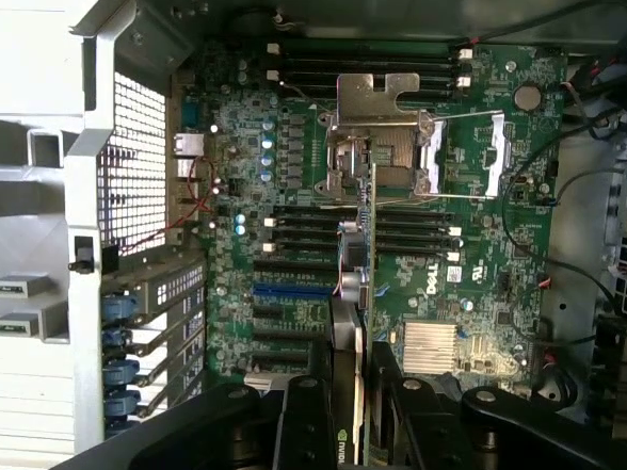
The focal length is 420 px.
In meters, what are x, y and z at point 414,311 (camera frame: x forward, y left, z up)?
(0.352, -0.085, -0.065)

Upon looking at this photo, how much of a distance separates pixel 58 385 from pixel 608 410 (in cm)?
47.1

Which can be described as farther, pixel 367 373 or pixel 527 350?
pixel 527 350

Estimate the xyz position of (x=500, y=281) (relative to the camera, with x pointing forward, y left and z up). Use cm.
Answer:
(34.2, -15.4, -3.9)

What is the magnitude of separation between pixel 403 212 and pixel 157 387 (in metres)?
0.22

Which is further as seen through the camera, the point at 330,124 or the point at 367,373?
the point at 330,124

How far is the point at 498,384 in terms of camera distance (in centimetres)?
35.2

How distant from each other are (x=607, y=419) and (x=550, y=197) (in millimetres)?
163

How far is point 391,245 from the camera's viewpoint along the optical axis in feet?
1.13

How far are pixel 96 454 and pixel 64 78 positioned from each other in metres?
0.40

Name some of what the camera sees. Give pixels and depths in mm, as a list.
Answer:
- motherboard (405,195): 341 mm
- gpu (356,300): 156 mm

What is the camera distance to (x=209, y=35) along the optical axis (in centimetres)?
34.1

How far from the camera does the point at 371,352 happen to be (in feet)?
0.47

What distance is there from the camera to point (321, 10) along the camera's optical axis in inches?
11.51

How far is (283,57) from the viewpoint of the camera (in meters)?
0.33

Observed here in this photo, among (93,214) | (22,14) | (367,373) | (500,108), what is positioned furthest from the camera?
(22,14)

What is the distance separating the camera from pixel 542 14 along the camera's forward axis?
0.27 metres

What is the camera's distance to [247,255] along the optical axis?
1.179 feet
